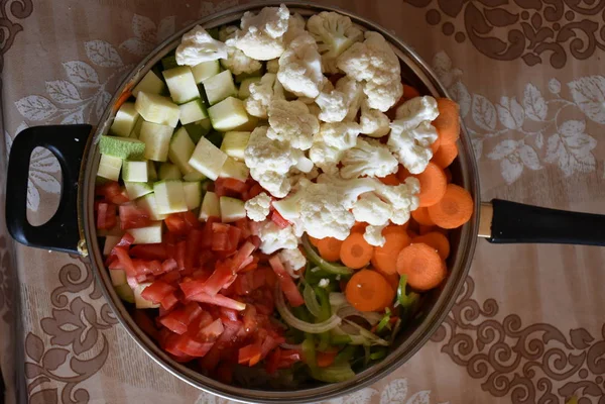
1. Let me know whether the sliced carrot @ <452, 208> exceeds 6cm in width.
Nope
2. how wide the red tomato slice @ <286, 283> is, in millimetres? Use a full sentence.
The true width of the red tomato slice @ <286, 283> is 9mm.
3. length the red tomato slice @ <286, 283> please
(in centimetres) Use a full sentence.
The true length of the red tomato slice @ <286, 283>, not its pixel size, is 4.0cm.
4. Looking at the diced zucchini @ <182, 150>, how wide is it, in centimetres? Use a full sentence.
The width of the diced zucchini @ <182, 150> is 1.8cm.
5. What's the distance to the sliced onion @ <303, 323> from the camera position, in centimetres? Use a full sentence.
Seen from the camera, the sliced onion @ <303, 323> lies at a depth of 60.0cm.
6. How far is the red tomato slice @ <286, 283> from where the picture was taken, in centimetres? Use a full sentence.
In camera coordinates, the red tomato slice @ <286, 283> has a depth of 59.5cm.
